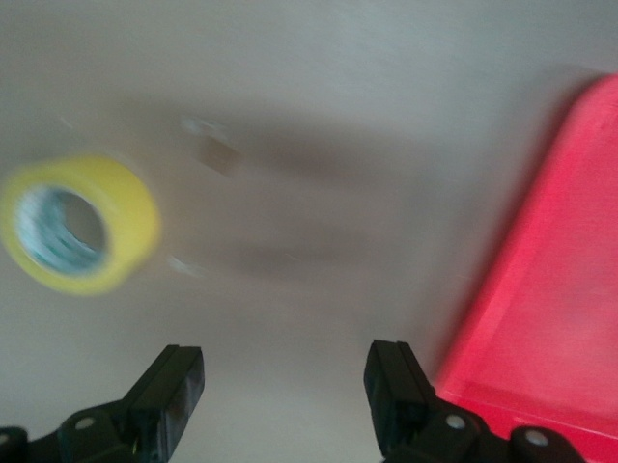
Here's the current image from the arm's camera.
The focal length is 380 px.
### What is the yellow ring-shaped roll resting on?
A pale grey surface

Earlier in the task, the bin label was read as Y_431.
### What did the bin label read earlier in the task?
Y_431

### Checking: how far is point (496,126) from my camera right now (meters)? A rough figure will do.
Roughly 0.28 m from the viewpoint.

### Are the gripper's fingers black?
Yes, they are black

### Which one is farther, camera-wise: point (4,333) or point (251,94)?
I think point (4,333).

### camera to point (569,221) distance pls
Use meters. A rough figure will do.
Close to 0.30 m.

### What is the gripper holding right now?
Nothing

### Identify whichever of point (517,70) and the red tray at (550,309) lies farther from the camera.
The more distant is the red tray at (550,309).

